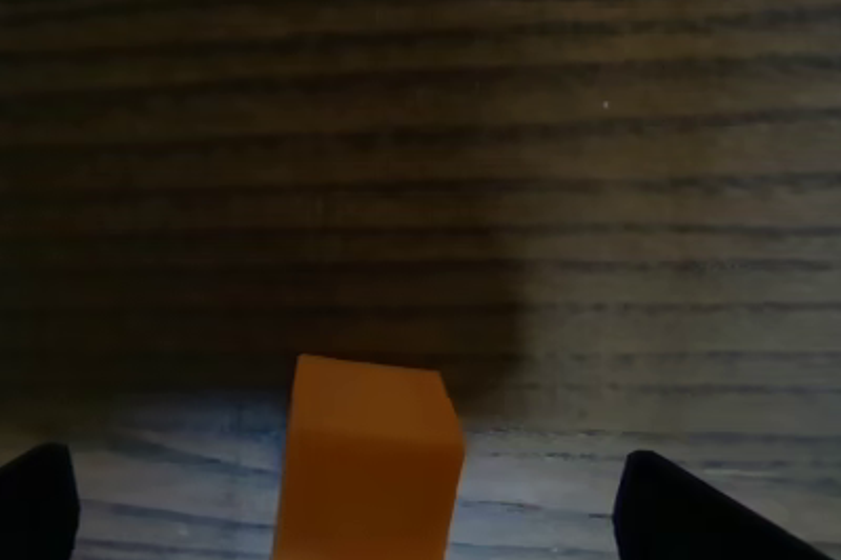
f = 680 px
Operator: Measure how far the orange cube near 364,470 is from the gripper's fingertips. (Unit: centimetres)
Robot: 0.4 cm.
